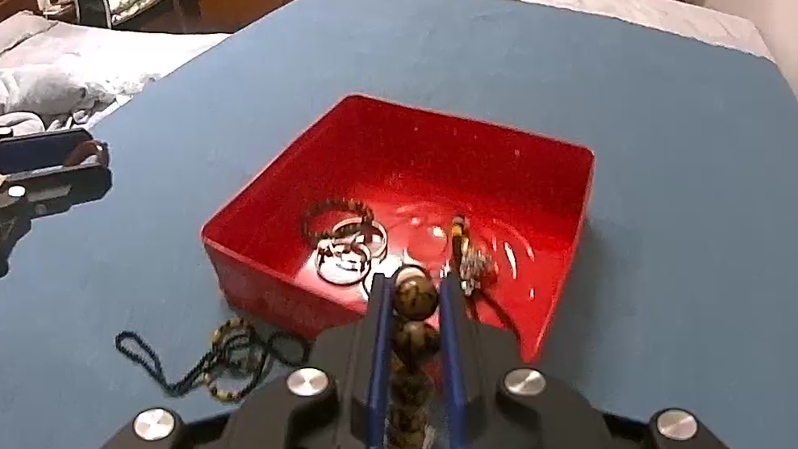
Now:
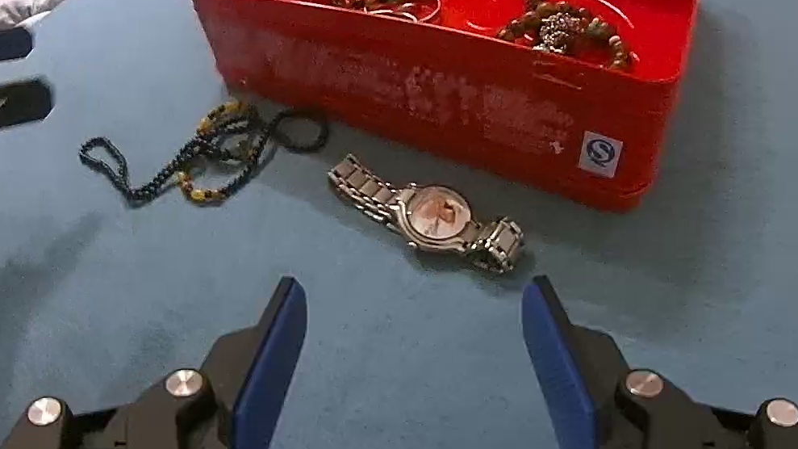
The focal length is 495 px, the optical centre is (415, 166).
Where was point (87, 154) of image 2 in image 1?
[122, 345]
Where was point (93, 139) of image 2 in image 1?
[124, 332]
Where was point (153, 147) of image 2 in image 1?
[178, 345]
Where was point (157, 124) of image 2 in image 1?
[177, 327]
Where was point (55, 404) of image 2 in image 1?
on the gripper
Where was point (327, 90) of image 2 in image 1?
[309, 327]
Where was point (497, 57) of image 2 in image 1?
hidden
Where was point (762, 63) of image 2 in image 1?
[634, 279]
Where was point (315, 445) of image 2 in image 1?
out of view
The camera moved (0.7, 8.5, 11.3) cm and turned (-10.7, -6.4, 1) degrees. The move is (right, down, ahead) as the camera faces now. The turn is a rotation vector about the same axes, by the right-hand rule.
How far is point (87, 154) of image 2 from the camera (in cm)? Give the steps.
In image 1: (122, 345)
Lens distortion: too large to triangulate
Depth by eye: about 24.5 cm
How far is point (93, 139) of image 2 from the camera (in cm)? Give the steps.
In image 1: (124, 332)
Lens distortion: too large to triangulate
Depth by eye: about 25.2 cm
